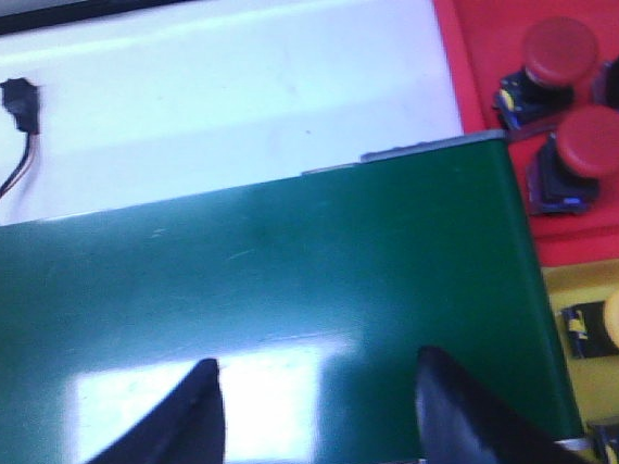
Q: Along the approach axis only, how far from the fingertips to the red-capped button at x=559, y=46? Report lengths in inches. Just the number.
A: 8.0
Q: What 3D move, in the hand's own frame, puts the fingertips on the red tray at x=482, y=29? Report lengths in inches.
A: 4.4 to the right, then 3.2 up, then 11.9 forward
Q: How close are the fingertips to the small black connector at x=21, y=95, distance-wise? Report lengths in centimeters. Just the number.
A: 36.1
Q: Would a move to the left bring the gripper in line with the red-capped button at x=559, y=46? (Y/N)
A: N
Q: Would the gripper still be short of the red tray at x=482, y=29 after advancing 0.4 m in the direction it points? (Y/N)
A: N
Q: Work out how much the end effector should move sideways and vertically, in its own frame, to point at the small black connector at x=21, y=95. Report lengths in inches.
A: 8.3 to the left, then 1.5 up
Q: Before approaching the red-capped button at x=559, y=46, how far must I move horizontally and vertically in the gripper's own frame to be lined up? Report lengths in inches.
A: 4.9 to the right, then 2.8 up
